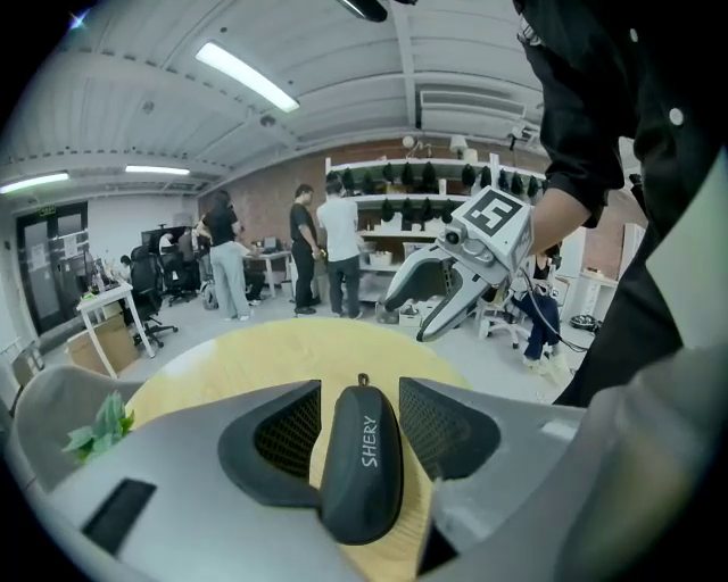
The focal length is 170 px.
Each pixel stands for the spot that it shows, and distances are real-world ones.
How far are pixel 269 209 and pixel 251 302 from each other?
1923 millimetres

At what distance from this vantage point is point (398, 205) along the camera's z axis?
6.394ft

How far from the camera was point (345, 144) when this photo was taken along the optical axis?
91.08 inches

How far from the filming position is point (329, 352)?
0.331 metres

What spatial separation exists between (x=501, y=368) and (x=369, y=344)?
4.799 feet

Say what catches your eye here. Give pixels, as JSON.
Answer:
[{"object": "glasses case", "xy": [362, 462]}]

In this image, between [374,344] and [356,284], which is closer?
[374,344]

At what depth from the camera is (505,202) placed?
14.6 cm

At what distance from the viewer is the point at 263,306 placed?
2494 millimetres

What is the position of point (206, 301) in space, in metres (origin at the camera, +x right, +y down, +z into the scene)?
(-2.546, 0.123, 2.261)

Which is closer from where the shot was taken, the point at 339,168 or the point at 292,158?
the point at 339,168

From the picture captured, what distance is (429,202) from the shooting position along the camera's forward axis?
175.7 centimetres

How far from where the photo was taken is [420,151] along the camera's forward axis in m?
1.783

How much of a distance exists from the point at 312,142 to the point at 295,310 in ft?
9.468

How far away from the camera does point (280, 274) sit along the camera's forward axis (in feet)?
10.904

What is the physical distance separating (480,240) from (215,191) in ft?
18.454

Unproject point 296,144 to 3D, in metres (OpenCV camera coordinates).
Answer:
(-1.185, -2.720, 2.430)
